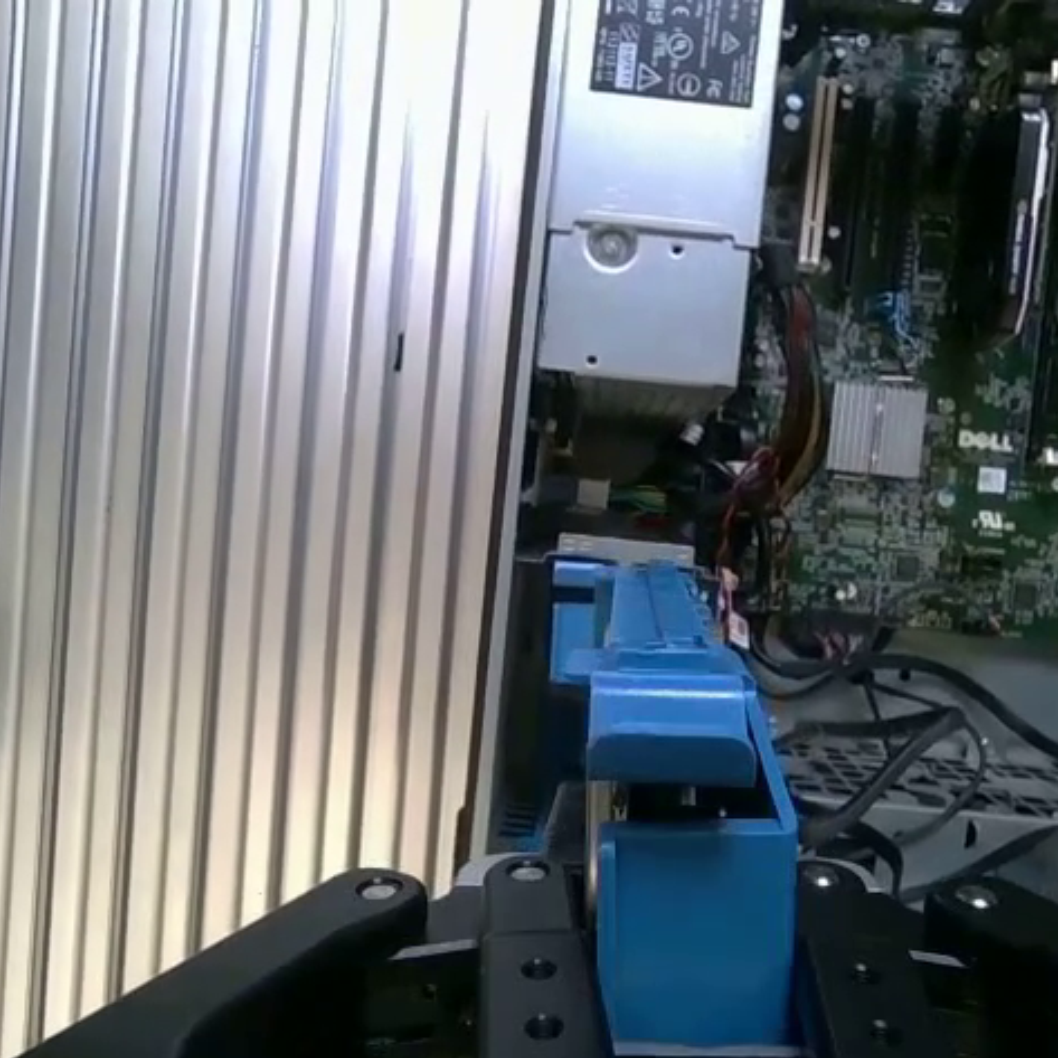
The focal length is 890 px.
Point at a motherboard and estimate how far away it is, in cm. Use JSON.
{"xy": [1038, 240], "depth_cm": 34.3}
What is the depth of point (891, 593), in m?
0.420
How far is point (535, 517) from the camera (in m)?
0.308
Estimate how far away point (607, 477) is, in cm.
40.9
